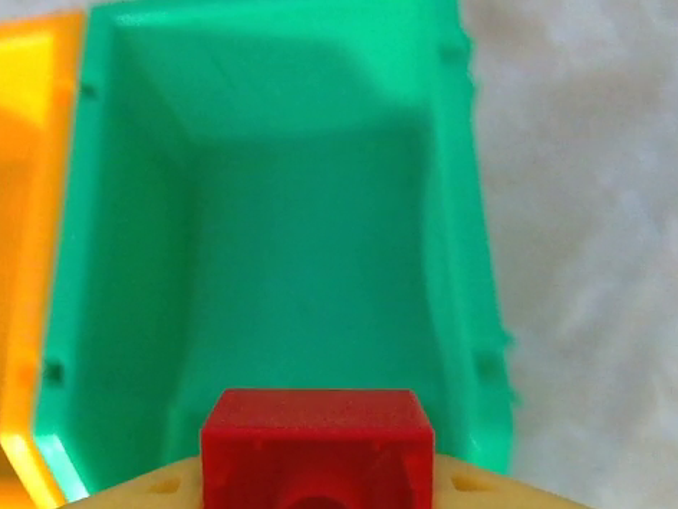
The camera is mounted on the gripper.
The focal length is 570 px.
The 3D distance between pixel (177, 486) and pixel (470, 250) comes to 9 centimeters.
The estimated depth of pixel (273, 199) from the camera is 24 centimeters.
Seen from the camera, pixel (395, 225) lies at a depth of 23 centimeters.
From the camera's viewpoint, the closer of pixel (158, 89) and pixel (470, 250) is pixel (470, 250).
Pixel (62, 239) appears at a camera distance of 16 centimeters.
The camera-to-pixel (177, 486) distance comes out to 8 centimeters.
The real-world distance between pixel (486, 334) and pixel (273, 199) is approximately 13 centimeters.
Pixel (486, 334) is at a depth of 14 centimeters.
